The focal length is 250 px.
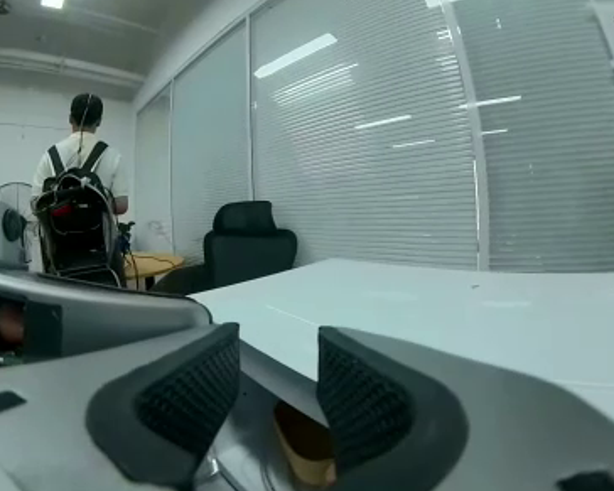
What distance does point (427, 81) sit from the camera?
0.745m

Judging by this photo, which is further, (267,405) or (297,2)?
(297,2)

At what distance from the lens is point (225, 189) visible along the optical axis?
1.481m

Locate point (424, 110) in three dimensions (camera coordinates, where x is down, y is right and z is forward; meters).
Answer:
(-0.457, 0.424, 0.777)

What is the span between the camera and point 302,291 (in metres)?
0.280

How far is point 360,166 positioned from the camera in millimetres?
958

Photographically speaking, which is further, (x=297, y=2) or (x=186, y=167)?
(x=186, y=167)

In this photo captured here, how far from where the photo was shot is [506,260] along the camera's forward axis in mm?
712

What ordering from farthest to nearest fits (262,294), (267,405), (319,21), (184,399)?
1. (319,21)
2. (267,405)
3. (262,294)
4. (184,399)

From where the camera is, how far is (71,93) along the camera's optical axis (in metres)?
1.910

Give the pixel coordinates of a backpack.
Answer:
[83, 199]

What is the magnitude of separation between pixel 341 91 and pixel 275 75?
1.431ft

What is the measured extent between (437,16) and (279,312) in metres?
1.108

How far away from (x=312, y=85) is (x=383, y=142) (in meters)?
0.453

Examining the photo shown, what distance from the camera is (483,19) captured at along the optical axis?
22.64 inches

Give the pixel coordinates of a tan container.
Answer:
(302, 446)

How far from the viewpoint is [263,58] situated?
3.799 ft

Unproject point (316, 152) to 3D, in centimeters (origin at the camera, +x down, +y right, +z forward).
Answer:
(-40.4, 4.5, 106.4)

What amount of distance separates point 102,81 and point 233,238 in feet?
9.192
